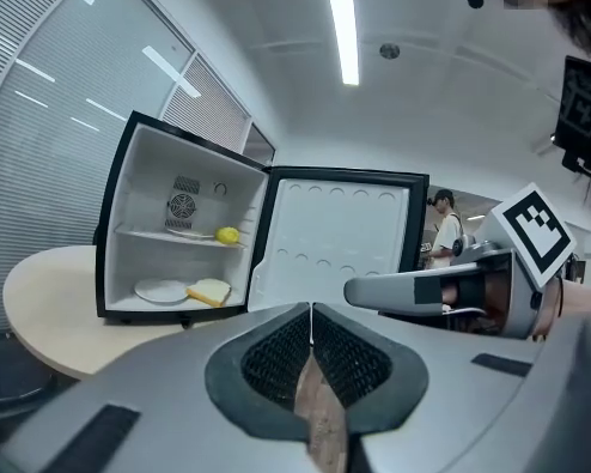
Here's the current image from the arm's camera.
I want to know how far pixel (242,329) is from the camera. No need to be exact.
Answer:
About 0.08 m.
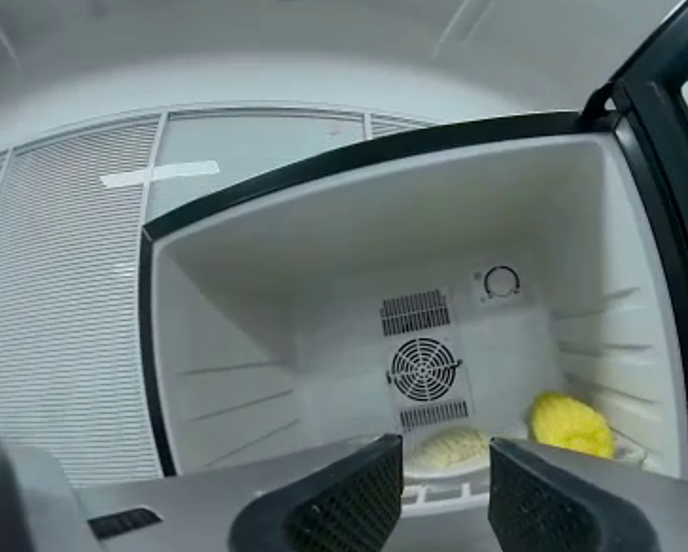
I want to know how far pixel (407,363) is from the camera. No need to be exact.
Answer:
About 0.34 m.
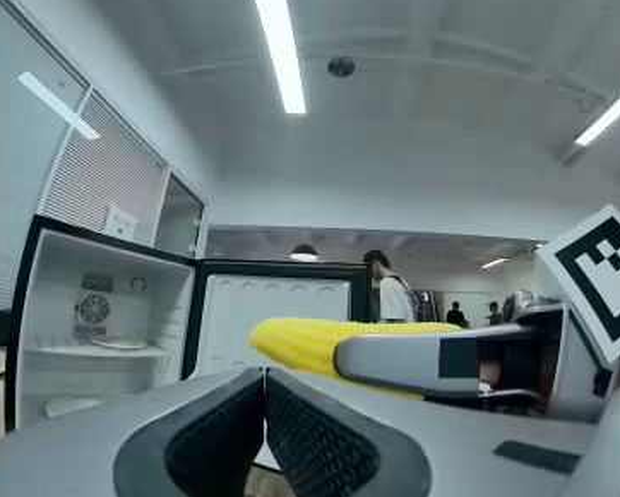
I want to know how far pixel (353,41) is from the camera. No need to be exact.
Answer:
About 1.76 m.
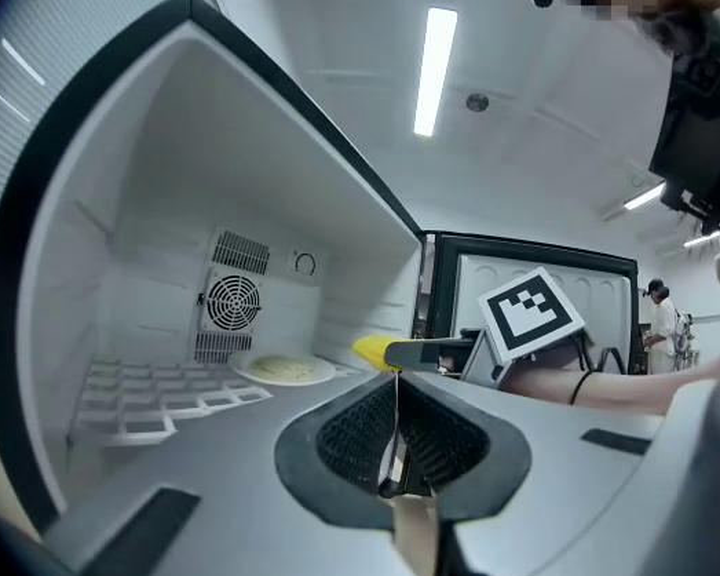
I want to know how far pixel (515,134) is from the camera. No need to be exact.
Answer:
About 1.48 m.
